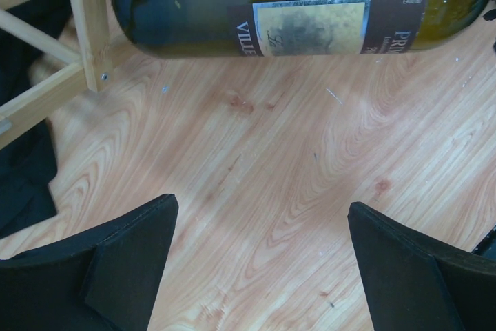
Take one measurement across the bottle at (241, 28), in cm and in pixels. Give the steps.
True span: about 18.8 cm
Opposite edges: (122, 28), (463, 28)
Span in the image = 463 - 122 = 341 px
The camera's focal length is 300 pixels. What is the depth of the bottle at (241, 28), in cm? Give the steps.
Depth = focal length * true span / span in the image = 300 * 18.8 / 341 = 16.5 cm
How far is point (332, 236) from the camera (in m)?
0.314
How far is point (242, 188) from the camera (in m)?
0.316
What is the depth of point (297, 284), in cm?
32.2
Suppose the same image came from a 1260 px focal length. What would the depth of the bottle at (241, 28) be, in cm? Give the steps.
Depth = focal length * true span / span in the image = 1260 * 18.8 / 341 = 69.5 cm
